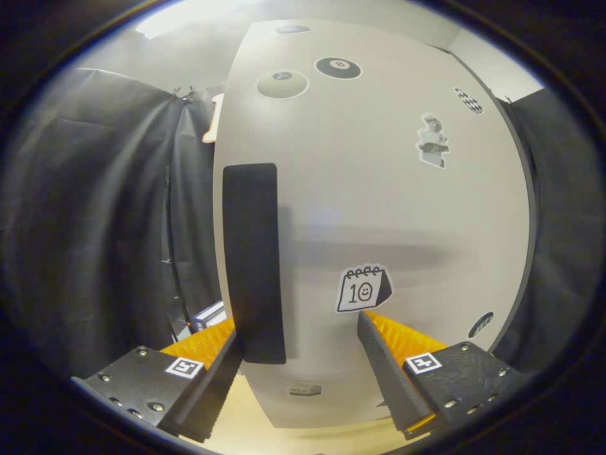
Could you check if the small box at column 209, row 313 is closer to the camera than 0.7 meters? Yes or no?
Yes.
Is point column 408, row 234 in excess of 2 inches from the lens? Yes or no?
Yes.
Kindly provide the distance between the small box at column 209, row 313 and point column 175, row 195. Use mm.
579 millimeters.
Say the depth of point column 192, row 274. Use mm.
765 millimeters.
